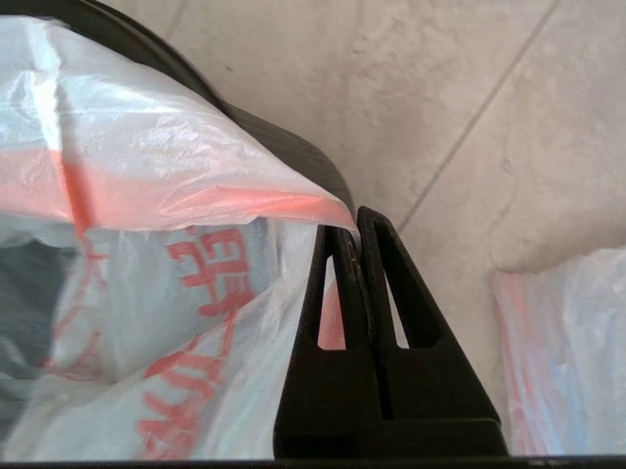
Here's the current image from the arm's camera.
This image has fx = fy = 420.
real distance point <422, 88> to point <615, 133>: 7 in
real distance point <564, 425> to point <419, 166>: 9 in
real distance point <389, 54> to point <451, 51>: 2 in
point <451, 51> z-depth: 14 in
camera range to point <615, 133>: 14 in
